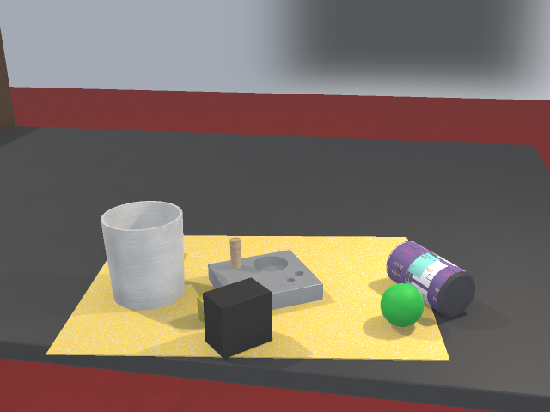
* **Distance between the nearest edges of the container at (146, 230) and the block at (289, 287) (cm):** 4.0
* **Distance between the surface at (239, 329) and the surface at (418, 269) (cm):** 27.1
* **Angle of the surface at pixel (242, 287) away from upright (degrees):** 90
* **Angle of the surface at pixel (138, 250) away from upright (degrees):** 2
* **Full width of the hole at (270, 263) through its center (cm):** 5.4
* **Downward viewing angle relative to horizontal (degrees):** 21
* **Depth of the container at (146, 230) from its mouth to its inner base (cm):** 12.0
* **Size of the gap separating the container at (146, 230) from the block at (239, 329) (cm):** 11.2
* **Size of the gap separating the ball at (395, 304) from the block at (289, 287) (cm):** 9.2
